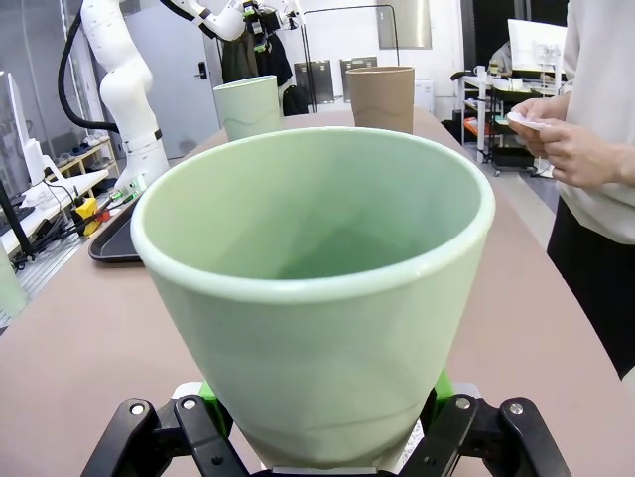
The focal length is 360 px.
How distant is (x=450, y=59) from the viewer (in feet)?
11.58

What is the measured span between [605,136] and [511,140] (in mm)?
2690

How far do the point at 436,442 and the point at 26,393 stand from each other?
1.088 ft

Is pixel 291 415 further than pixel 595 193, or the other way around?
pixel 595 193

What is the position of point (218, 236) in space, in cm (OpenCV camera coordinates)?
(-3.2, -0.4, 11.2)

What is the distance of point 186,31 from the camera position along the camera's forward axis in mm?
3310

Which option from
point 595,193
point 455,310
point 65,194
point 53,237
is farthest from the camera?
point 65,194

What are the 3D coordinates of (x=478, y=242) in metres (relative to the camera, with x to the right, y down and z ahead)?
(0.030, -0.001, 0.062)

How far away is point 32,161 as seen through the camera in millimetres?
813

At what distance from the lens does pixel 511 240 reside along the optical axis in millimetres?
327

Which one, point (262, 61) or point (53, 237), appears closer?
point (53, 237)

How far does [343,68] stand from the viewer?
12.124 feet

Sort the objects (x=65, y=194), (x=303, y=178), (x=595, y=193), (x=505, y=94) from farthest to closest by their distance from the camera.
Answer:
(x=505, y=94)
(x=65, y=194)
(x=595, y=193)
(x=303, y=178)

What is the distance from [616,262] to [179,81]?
429.6cm

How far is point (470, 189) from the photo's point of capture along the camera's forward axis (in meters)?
0.08

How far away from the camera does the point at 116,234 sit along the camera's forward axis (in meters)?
0.46

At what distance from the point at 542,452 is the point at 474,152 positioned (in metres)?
3.34

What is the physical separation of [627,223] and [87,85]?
13.990 ft

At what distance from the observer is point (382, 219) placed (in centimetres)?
11.8

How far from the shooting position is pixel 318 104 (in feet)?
12.91

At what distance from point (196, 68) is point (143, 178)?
3.37 meters

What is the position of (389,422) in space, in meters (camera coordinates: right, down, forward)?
(0.018, 0.046, 0.084)

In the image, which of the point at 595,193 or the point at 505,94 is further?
the point at 505,94
